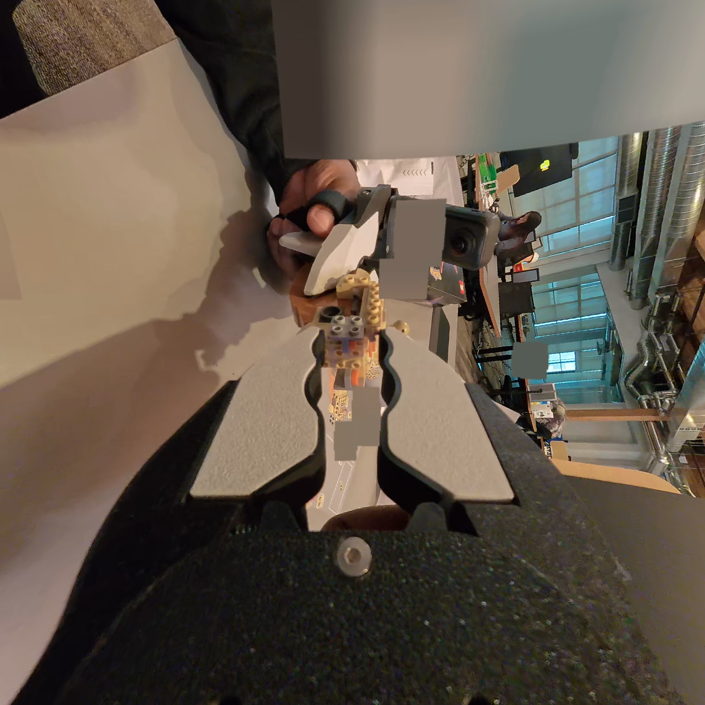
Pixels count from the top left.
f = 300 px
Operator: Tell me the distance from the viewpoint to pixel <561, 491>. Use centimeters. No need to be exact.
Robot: 6cm, roughly.
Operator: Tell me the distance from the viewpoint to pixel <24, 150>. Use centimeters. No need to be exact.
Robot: 16cm, roughly.
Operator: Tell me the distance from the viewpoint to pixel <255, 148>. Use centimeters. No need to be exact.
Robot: 28cm, roughly.
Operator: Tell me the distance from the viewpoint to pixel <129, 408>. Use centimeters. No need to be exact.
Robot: 18cm, roughly.
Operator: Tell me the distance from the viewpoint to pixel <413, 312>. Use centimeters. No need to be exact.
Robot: 60cm, roughly.
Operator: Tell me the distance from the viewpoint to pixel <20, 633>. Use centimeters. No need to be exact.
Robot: 13cm, roughly.
